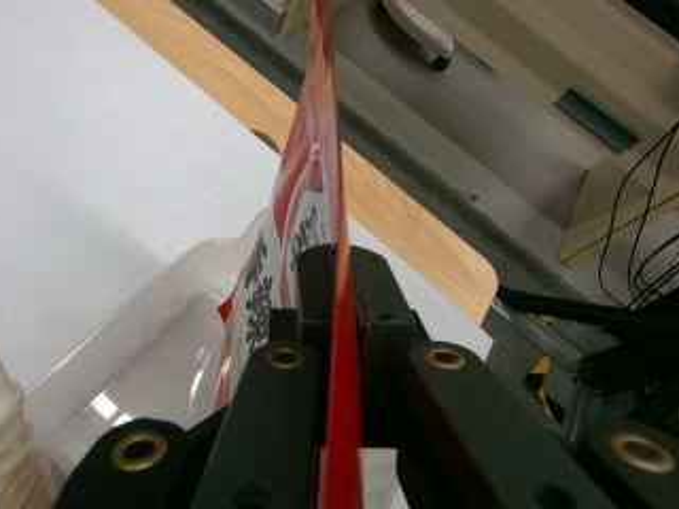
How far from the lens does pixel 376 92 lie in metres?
1.541

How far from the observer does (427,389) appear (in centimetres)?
6.5

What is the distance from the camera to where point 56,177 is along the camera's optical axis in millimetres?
289

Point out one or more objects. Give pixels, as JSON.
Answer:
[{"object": "red packet", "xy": [325, 191]}]

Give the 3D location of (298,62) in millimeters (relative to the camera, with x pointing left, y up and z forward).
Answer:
(134, 612, 1459)

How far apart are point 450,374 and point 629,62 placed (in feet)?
4.220

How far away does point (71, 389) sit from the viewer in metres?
0.210

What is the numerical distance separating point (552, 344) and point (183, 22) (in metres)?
1.210

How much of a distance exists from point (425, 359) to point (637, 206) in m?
1.422

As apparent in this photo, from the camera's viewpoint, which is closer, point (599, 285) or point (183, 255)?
point (183, 255)

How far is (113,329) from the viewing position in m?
0.215

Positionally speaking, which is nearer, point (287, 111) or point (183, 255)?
point (183, 255)

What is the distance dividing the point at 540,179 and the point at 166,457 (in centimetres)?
177.9

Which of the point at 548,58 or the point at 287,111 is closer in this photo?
the point at 287,111

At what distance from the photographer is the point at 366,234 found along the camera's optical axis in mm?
383

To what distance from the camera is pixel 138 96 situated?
0.351 m

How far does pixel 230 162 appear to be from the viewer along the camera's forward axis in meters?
0.357

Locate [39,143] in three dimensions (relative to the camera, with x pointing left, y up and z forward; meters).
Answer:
(0.205, 0.076, 0.296)
